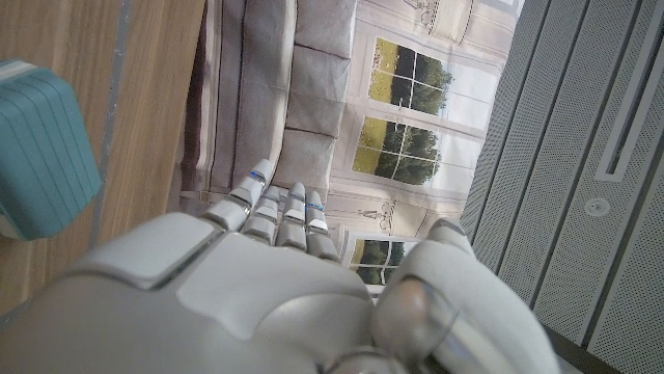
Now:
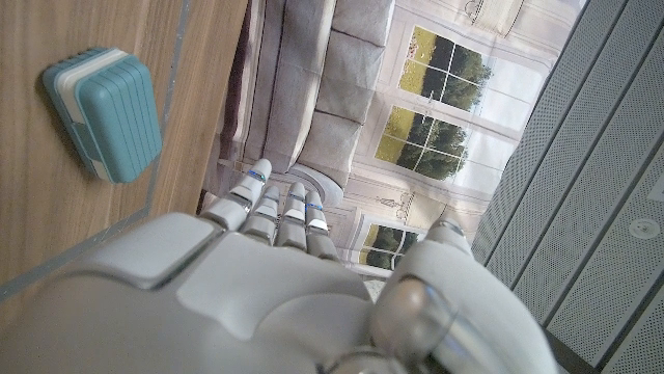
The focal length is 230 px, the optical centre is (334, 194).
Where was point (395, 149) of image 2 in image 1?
[372, 159]
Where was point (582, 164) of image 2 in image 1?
[536, 156]
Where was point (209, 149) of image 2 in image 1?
[168, 182]
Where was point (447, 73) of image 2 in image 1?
[412, 80]
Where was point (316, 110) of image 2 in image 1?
[287, 128]
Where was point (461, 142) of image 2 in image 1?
[433, 146]
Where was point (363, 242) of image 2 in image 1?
[350, 260]
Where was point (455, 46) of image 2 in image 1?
[417, 54]
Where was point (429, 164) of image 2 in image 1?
[406, 171]
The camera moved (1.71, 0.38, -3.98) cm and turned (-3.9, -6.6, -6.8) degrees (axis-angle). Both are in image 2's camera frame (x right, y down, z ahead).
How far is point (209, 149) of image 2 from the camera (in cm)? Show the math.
In image 1: (168, 182)
Lens distortion: small
With the camera's turn undone = (168, 182) rotated by (3.9, 6.6, 6.8) degrees = (207, 151)
Disparity in x = 207 - 209 = -2 px, too small to triangulate
Depth by eye ≈ 61.1 cm
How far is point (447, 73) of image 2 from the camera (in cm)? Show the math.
In image 1: (412, 80)
Lens distortion: small, but non-square pixels can throw off triangulation
Depth by eye ≈ 63.6 cm
